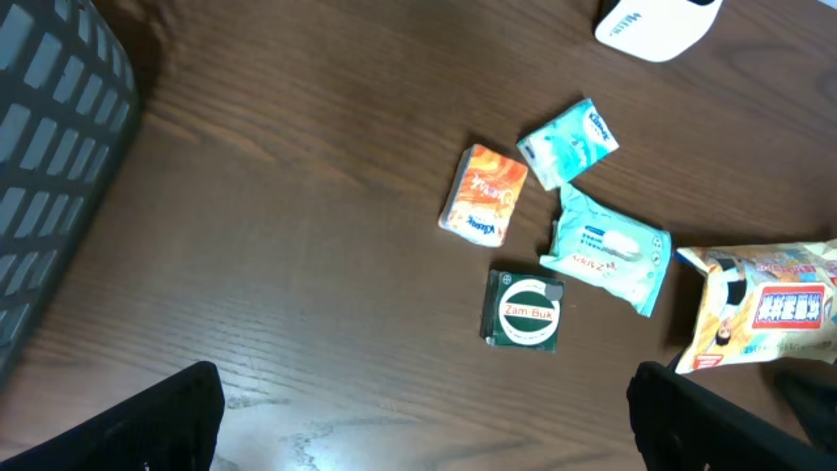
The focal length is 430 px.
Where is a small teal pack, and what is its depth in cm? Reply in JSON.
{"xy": [565, 148], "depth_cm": 36.7}
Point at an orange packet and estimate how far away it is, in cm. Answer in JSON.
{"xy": [489, 178], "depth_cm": 35.1}
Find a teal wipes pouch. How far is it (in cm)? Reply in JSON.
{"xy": [611, 250], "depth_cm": 37.0}
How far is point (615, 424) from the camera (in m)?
0.41
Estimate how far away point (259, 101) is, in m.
0.34
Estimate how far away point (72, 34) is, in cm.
20.4
